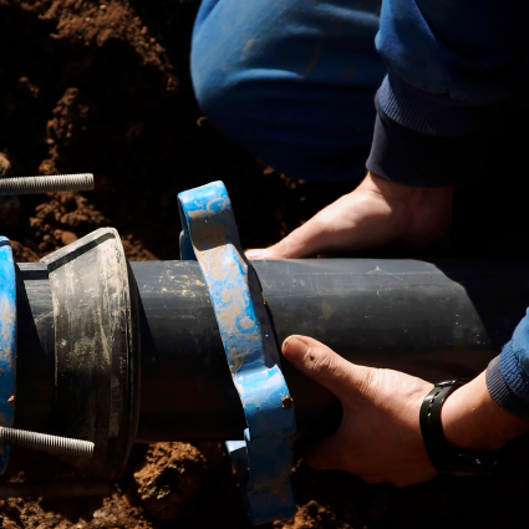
So how far is the black plastic pipe at pixel (299, 304) from the rubber gasket inside coupling at pixel (96, 347)? Roughly is fine. Say it as you would aloud.
One hundred fifty-two millimetres
What is the direct line distance between the point at (522, 56) and the point at (106, 360)? Roughly is fine. Say it as you would aloud.
Three hundred eighty-two millimetres
From this vantage point, how far off is the point at (184, 453)? Roughly is fine. Say it as you would aloud.
One thousand ninety-nine millimetres
what is distance of the black plastic pipe at pixel (299, 304) to the camera
Roughly is fine. Say it as you would aloud.
Nine hundred nineteen millimetres
